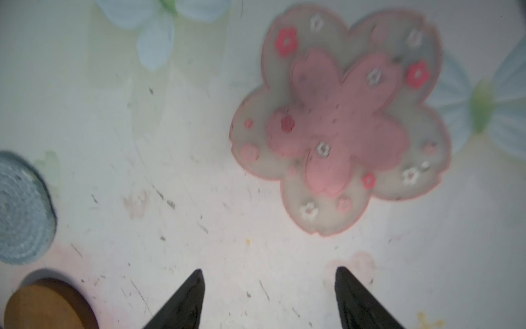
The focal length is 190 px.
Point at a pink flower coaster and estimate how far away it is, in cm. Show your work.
Pixel: (337, 126)
Edges: (230, 127), (432, 109)
Span in pixels = sqrt((432 - 230)^2 + (127 - 109)^2) = 203 px
Physical span ≈ 14.5 cm
Distance = focal length * physical span / span in pixels = 190 * 14.5 / 203 = 13.6 cm
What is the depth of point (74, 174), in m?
0.179
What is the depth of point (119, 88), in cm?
16.4
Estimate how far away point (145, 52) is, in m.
0.157
